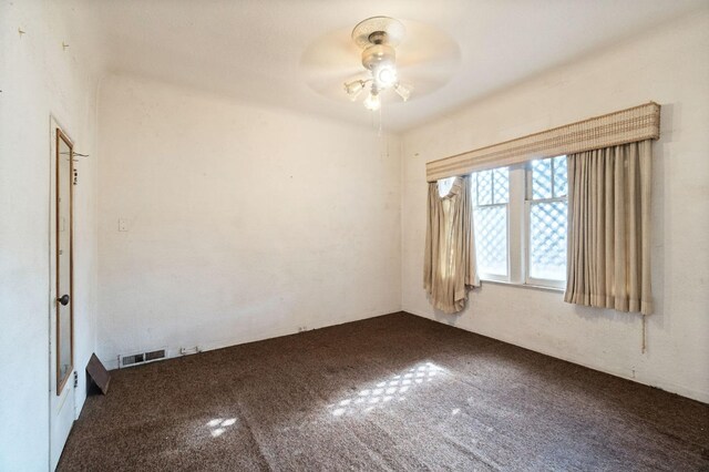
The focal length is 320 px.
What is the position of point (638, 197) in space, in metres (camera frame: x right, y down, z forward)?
(2.18, -0.29, 2.48)

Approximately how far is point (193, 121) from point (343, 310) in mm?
2789

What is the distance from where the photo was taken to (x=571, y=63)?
9.13ft

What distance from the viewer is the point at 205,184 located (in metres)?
3.28

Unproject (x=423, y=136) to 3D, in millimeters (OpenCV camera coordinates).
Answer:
(940, -1345, 4371)

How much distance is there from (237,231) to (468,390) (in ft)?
8.70

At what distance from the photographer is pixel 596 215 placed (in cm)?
265

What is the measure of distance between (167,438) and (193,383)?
71cm

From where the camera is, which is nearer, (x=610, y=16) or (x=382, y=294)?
(x=610, y=16)

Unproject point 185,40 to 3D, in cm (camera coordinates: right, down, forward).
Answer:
(-125, -144, 238)

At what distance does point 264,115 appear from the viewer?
142 inches

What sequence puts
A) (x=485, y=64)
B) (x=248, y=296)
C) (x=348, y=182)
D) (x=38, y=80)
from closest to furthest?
(x=38, y=80) < (x=485, y=64) < (x=248, y=296) < (x=348, y=182)

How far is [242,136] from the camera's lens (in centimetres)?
348

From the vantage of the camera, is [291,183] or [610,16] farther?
[291,183]

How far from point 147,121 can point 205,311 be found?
190cm

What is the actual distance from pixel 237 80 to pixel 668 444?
404cm

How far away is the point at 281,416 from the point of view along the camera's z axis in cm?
212

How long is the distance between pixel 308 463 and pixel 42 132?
2.05 m

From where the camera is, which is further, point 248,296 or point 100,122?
point 248,296

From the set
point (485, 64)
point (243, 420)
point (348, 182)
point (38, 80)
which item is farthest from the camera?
point (348, 182)

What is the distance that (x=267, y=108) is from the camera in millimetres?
3613

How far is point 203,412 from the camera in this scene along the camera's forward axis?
2.17 metres

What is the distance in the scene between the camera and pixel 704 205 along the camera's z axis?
7.26ft
